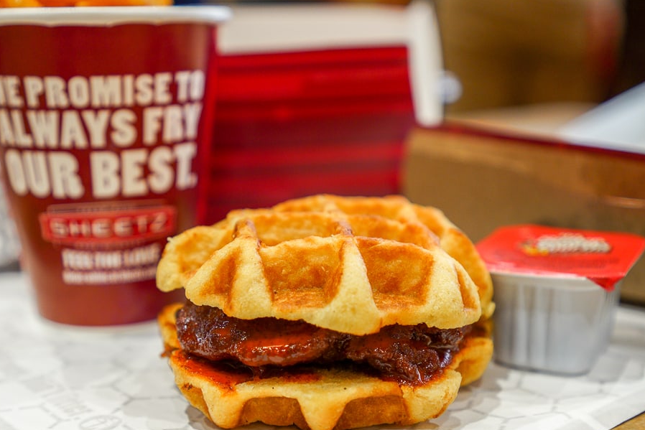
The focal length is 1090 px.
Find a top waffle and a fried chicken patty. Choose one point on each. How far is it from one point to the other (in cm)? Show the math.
Top waffle: at (332, 264), depth ≈ 31.2 cm
Fried chicken patty: at (316, 344), depth ≈ 29.9 cm
Gap across the image ≈ 2.2 cm
Depth gap = 31.2 − 29.9 = 1.3 cm
Straight-line distance = √(gap across the image² + depth gap²) = √(2.2² + 1.3²) = 2.6 cm
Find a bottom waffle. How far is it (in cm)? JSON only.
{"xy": [318, 390], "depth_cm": 29.6}
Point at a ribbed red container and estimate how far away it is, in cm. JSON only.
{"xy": [307, 125], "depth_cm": 44.1}
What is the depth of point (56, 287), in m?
0.382
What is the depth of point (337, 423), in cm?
30.0
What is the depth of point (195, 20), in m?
0.361
